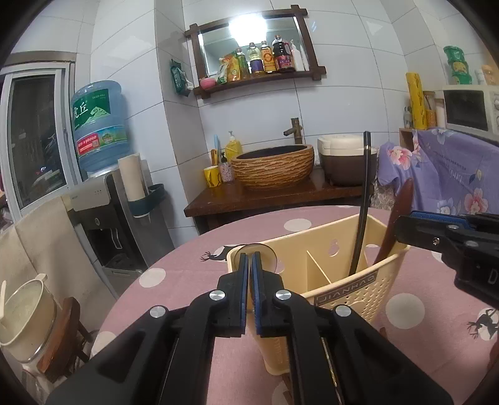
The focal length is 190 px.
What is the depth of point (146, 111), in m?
0.685
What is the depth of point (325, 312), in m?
0.069
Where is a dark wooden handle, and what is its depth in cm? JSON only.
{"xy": [402, 206], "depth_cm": 10.1}
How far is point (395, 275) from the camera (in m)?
0.119
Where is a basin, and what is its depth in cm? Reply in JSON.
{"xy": [279, 166], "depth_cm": 69.8}
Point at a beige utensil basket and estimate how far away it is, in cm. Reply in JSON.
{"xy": [316, 256], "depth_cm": 17.5}
